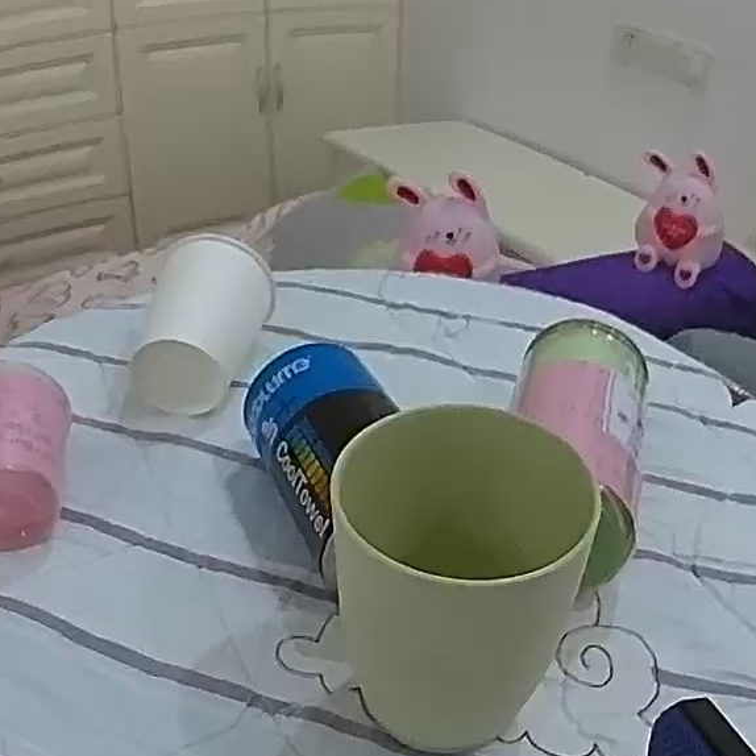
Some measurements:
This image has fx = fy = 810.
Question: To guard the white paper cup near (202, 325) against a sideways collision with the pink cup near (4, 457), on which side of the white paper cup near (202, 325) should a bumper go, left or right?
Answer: Left.

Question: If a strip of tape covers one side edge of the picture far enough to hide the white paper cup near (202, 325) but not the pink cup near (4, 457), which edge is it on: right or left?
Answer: Right.

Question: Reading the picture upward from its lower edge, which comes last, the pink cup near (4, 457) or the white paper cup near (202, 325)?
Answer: The white paper cup.

